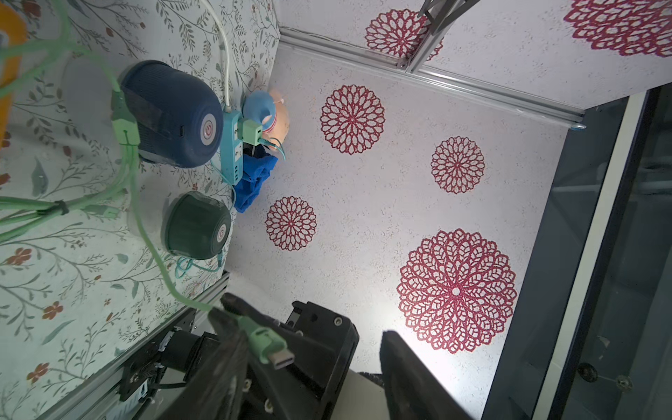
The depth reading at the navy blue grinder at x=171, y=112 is one hundred ninety-seven millimetres.
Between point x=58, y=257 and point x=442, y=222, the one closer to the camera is point x=58, y=257.
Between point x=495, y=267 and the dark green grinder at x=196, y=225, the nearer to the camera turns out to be the dark green grinder at x=196, y=225.
